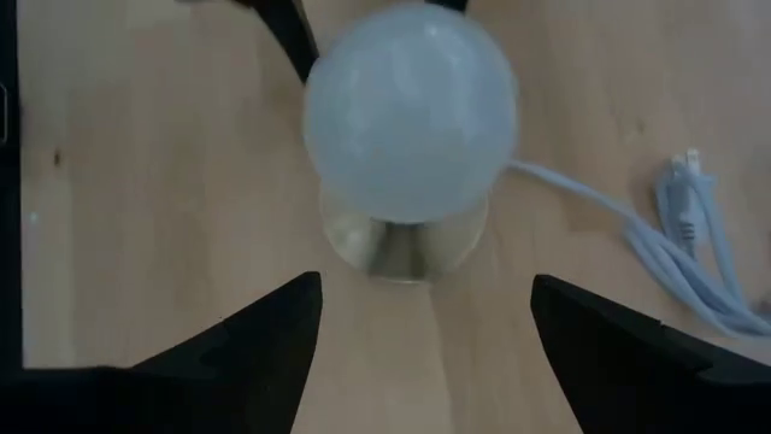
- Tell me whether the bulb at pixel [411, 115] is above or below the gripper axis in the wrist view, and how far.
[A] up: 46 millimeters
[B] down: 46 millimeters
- [A]
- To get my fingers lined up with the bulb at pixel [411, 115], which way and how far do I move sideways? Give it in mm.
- Left: 5 millimeters
